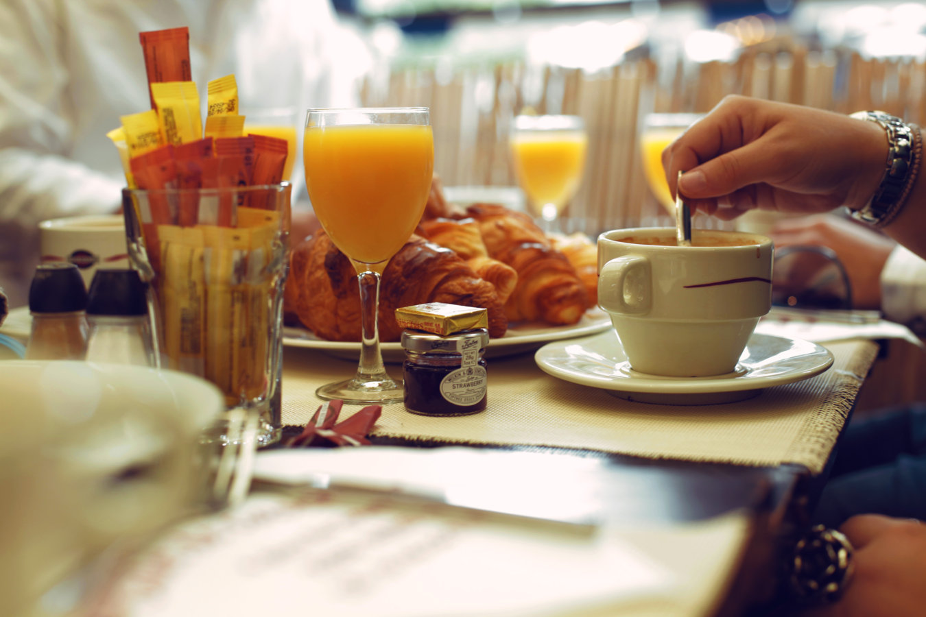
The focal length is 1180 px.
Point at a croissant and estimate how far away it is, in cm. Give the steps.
Location: (396, 288)
Edges: (288, 285), (494, 288)
Size in the image = √((494 − 288)² + (288 − 285)²) = 206 px
Actual size ≈ 12.7 cm
Depth = focal length × actual size / size in the image = 1180 × 12.7 / 206 = 72.7 cm
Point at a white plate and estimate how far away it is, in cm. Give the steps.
Location: (494, 349)
Edges: (286, 344), (608, 328)
Size in the image = √((608 − 286)² + (344 − 328)²) = 322 px
Actual size ≈ 20.1 cm
Depth = focal length × actual size / size in the image = 1180 × 20.1 / 322 = 73.7 cm
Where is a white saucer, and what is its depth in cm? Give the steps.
Location: (682, 391)
Edges: (537, 363), (828, 367)
Size in the image = √((828 − 537)² + (367 − 363)²) = 291 px
Actual size ≈ 15.9 cm
Depth = focal length × actual size / size in the image = 1180 × 15.9 / 291 = 64.5 cm
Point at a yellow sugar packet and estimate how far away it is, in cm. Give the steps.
Location: (260, 297)
Edges: (254, 397), (264, 210)
Size in the image = √((264 − 254)² + (397 − 210)²) = 187 px
Actual size ≈ 8.9 cm
Depth = focal length × actual size / size in the image = 1180 × 8.9 / 187 = 56.2 cm
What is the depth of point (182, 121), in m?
0.565
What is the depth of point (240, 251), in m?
0.550
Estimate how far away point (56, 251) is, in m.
0.749
